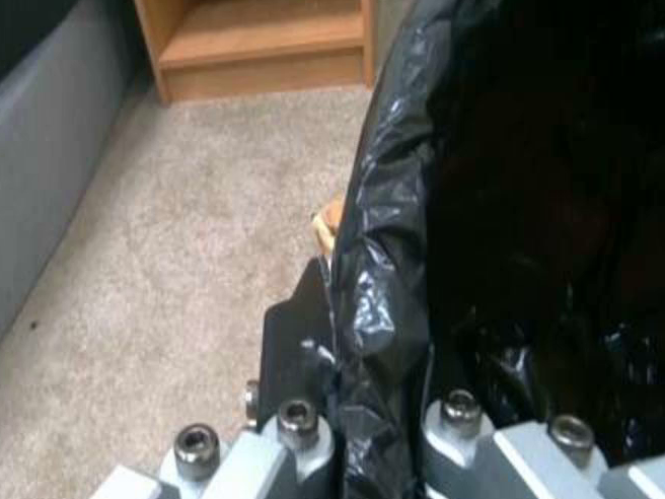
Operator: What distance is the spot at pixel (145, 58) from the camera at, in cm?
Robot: 101.2
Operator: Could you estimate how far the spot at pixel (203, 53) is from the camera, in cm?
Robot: 88.2
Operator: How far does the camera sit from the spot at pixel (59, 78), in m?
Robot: 0.696
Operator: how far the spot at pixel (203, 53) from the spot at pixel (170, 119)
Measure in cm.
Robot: 10.6
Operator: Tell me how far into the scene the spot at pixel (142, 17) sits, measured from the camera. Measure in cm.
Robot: 84.4
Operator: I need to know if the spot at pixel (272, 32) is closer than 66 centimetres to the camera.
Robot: No.
